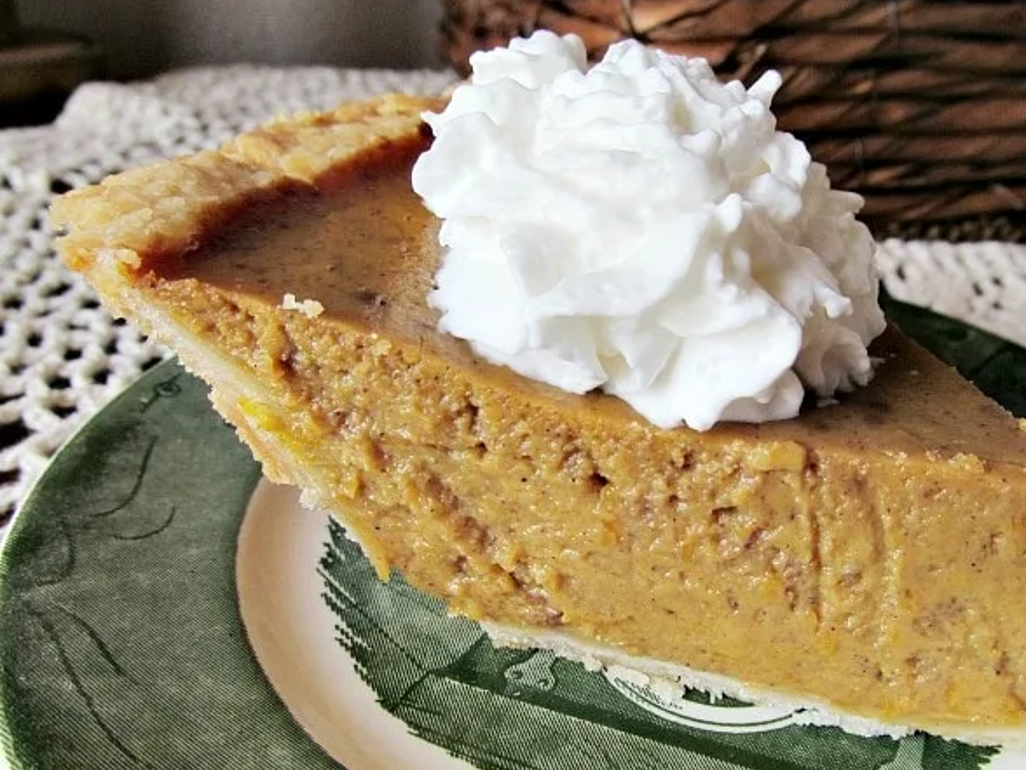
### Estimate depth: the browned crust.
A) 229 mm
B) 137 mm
A)

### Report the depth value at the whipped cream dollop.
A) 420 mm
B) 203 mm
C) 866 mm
B)

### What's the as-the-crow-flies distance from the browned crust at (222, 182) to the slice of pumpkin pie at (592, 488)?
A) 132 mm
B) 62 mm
B)

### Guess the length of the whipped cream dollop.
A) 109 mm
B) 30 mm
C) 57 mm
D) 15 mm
C)

